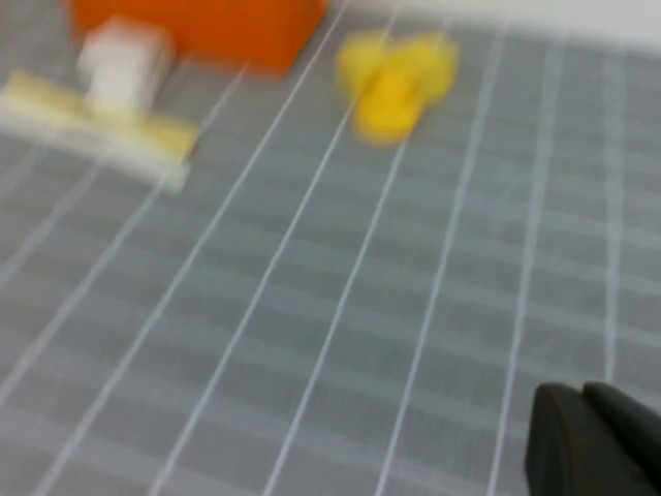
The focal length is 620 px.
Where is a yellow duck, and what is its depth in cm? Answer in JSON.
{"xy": [394, 80], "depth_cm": 46.1}
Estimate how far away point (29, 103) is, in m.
0.490
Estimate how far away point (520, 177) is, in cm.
45.0
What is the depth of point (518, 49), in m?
0.566
